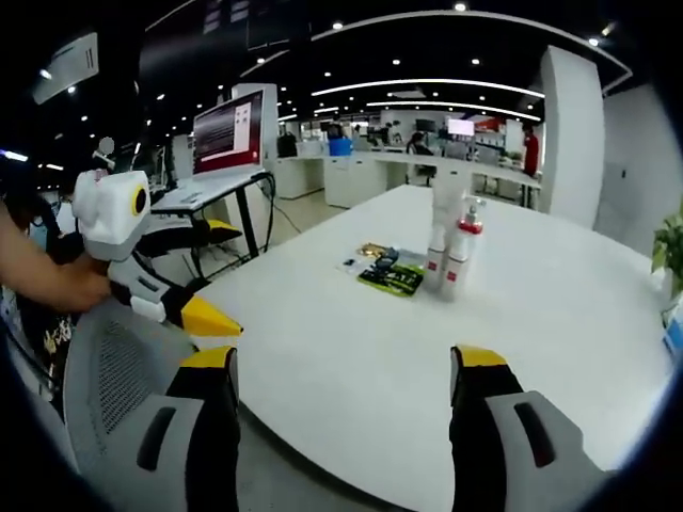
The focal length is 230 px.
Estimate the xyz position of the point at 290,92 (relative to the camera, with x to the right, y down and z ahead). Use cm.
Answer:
(-135.3, -409.4, 462.1)

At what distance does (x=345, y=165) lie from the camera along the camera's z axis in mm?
2889

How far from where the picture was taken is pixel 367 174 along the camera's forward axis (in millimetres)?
2803

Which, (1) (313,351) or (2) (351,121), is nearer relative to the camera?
(1) (313,351)

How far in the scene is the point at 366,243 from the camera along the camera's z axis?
55.5 cm

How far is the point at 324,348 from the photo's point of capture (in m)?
0.29

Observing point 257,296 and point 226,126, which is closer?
point 257,296

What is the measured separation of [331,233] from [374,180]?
239.5 centimetres

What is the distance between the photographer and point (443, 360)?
0.25 meters

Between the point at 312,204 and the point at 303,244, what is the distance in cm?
303.4

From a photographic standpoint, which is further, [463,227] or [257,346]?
[463,227]

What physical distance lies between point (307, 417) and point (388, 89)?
6428 mm

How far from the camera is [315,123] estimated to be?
5.06 m

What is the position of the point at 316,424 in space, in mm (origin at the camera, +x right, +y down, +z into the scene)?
(-29, 185, 189)

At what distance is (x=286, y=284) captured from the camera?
420 millimetres

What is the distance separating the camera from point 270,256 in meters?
0.52

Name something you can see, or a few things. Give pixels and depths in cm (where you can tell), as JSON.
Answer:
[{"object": "grey mesh chair", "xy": [113, 373]}, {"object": "monitor", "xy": [227, 132], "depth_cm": 54.1}]

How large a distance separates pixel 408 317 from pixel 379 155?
3.17 metres
